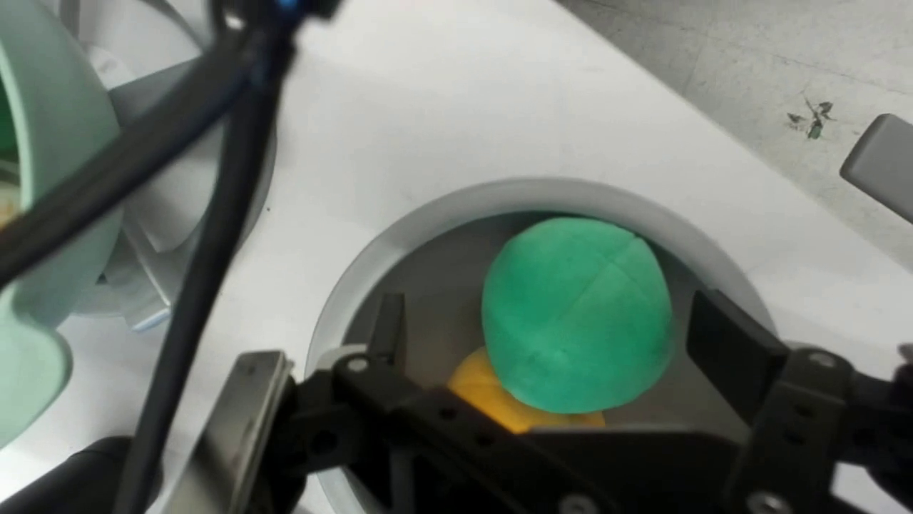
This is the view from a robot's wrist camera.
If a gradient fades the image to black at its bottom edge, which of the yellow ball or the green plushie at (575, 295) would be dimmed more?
The yellow ball.
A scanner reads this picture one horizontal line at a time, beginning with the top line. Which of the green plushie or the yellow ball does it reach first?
The green plushie.
